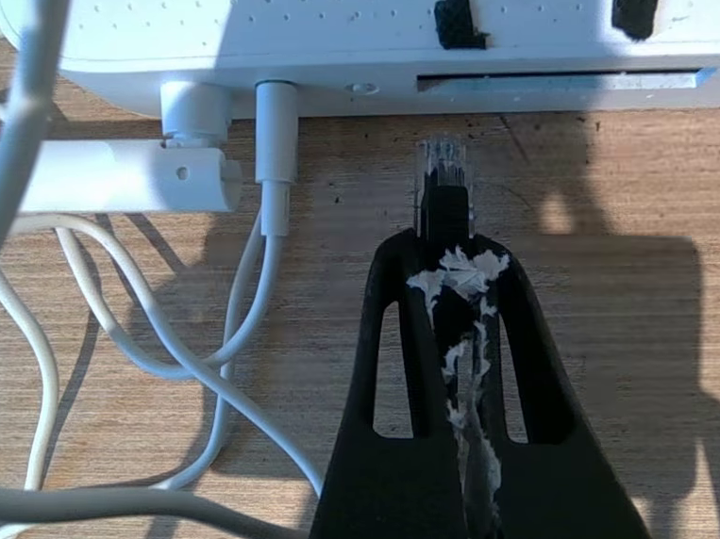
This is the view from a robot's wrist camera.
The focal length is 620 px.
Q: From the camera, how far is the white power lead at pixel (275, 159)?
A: approximately 11.8 cm
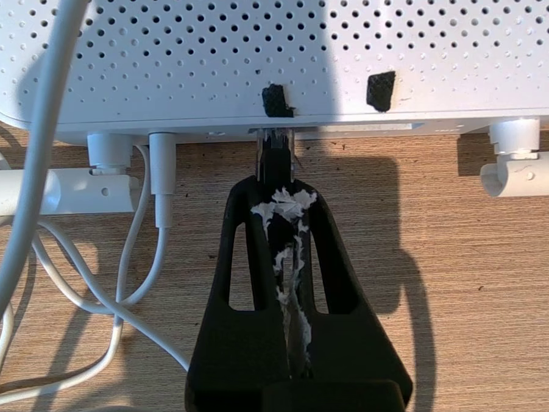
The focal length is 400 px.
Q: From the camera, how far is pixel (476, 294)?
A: approximately 15.7 cm
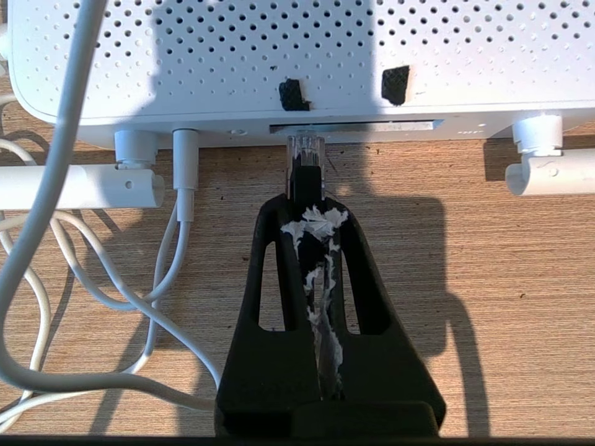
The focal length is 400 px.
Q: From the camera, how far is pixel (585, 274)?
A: approximately 15.5 cm
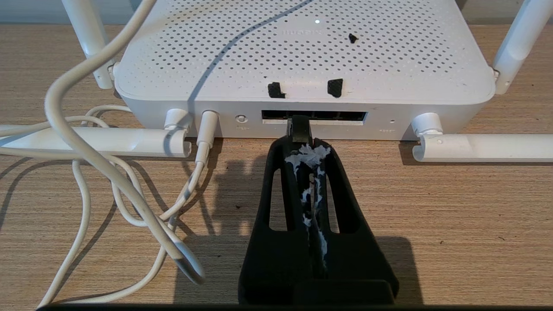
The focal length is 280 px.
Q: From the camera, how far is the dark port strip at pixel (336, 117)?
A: approximately 15.2 cm
